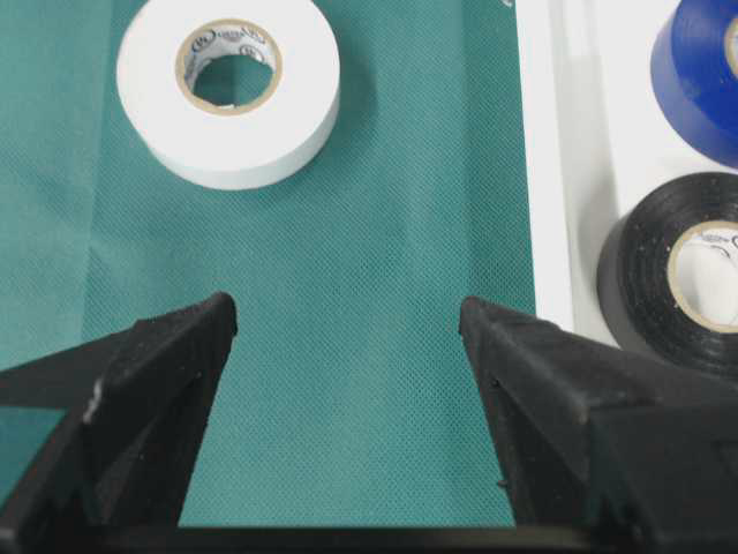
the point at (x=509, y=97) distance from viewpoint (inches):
10.9
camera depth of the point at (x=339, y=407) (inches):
9.8
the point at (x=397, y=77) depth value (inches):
11.0
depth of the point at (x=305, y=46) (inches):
10.2
